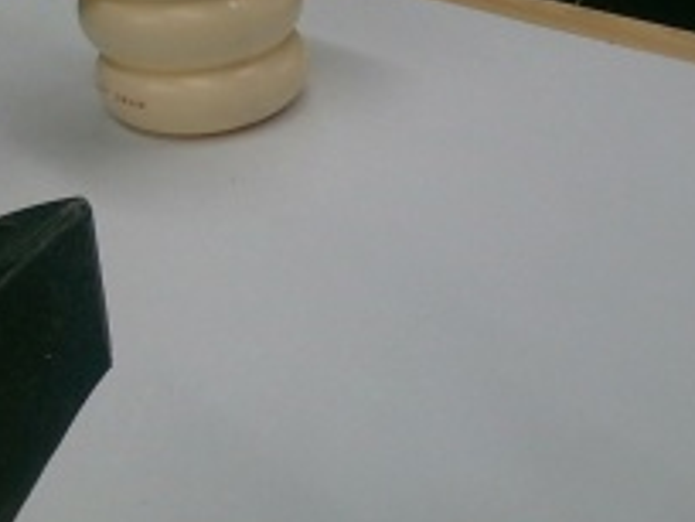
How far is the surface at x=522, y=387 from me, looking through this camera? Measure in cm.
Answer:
Around 21.7 centimeters.
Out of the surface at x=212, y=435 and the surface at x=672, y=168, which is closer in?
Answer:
The surface at x=212, y=435 is closer to the camera.
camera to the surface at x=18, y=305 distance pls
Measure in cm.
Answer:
Roughly 7.4 centimeters.
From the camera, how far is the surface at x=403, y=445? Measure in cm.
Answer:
Roughly 20.4 centimeters.
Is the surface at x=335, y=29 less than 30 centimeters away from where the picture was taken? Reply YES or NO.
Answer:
NO
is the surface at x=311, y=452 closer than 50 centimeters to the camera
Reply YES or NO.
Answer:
YES
